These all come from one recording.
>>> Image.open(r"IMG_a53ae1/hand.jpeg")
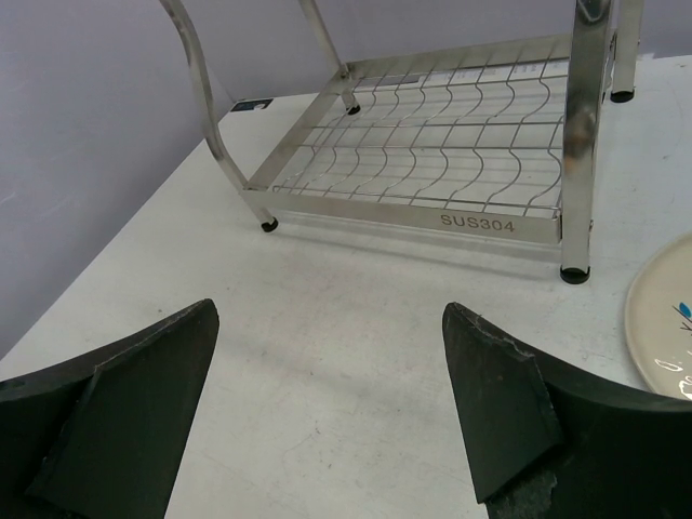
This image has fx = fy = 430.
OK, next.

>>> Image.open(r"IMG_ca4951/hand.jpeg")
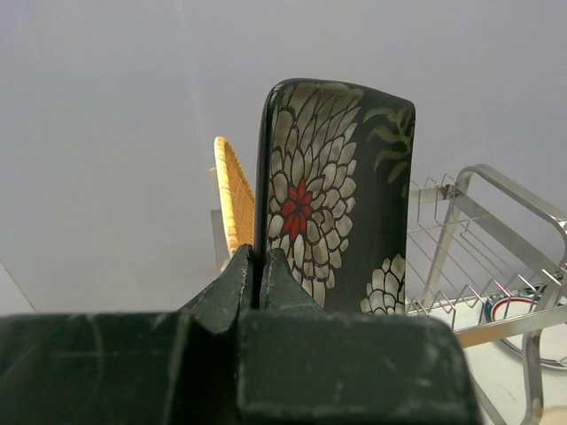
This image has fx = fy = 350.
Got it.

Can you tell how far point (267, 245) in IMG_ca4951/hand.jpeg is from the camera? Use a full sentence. By my estimate, point (267, 245) in IMG_ca4951/hand.jpeg is 141 millimeters from the camera.
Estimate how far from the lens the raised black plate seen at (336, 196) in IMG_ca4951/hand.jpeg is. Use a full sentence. Measured from the camera, the raised black plate seen at (336, 196) in IMG_ca4951/hand.jpeg is 197 millimeters away.
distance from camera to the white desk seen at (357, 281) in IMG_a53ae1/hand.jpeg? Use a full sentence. In camera coordinates, the white desk seen at (357, 281) in IMG_a53ae1/hand.jpeg has a depth of 462 millimeters.
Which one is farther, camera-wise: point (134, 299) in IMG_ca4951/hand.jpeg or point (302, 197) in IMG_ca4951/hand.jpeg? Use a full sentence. Depth comparison of point (134, 299) in IMG_ca4951/hand.jpeg and point (302, 197) in IMG_ca4951/hand.jpeg: the farther is point (134, 299) in IMG_ca4951/hand.jpeg.
